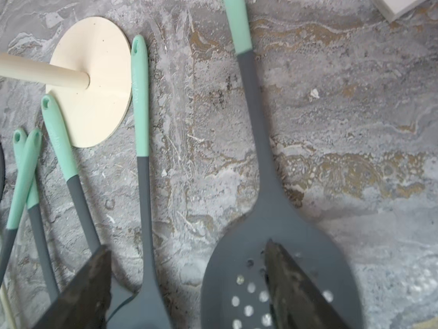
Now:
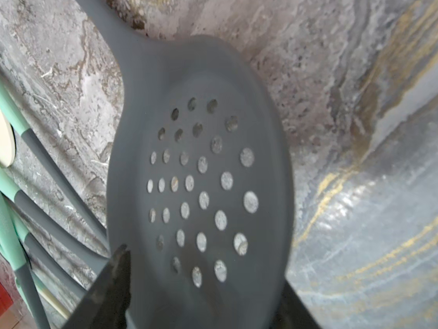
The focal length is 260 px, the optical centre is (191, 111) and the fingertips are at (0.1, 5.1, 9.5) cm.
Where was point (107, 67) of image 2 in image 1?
[255, 180]
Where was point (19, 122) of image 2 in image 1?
[145, 146]
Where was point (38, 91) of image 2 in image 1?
[174, 138]
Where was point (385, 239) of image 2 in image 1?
out of view
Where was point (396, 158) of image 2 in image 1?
out of view
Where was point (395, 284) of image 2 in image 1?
out of view
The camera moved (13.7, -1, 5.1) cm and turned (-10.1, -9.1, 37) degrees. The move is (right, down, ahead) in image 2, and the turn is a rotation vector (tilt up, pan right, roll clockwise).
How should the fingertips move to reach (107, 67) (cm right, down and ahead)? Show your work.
Same point in image 1: (255, 180)
Lens distortion: small
Without the rotation = (255, 180) rotated by (10.1, 9.1, -37) degrees = (313, 71)
Shift in x = 313 − 107 = 206 px
Pixels from centre = 313 − 191 = 122 px
Depth = (focal length × move right − pixels from centre × move ahead) / shift = (260 × 13.7 − 122 × 5.1) / 206 = (3562 − 622.2) / 206 = 2939.8 / 206 = 14.3 cm
Right of the camera = (x − centre x) × depth / focal length = (107 − 191) × 14.3 / 260 = -4.6 cm
Down from the camera = (y − centre y) × depth / focal length = (67 − 111) × 14.3 / 260 = -2.4 cm
Offset = (right, down, depth) − fingertips = (-4.6, -2.4, 14.3) − (0.1, 5.1, 9.5) = (-4.7, -7.5, 4.8) cm
Is that point where the fingertips would close? no
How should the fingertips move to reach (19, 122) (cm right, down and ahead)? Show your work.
Same point in image 1: (145, 146)
Lens distortion: small
Without the rotation = (145, 146) rotated by (10.1, 9.1, -37) degrees = (200, 110)
Shift in x = 200 − 19 = 181 px
Pixels from centre = 200 − 191 = 9 px
Depth = (focal length × move right − pixels from centre × move ahead) / shift = (260 × 13.7 − 9 × 5.1) / 181 = (3562 − 45.9) / 181 = 3516.1 / 181 = 19.4 cm
Right of the camera = (x − centre x) × depth / focal length = (19 − 191) × 19.4 / 260 = -12.8 cm
Down from the camera = (y − centre y) × depth / focal length = (122 − 111) × 19.4 / 260 = 0.8 cm
Offset = (right, down, depth) − fingertips = (-12.8, 0.8, 19.4) − (0.1, 5.1, 9.5) = (-12.9, -4.3, 9.9) cm
Is that point where the fingertips would close? no
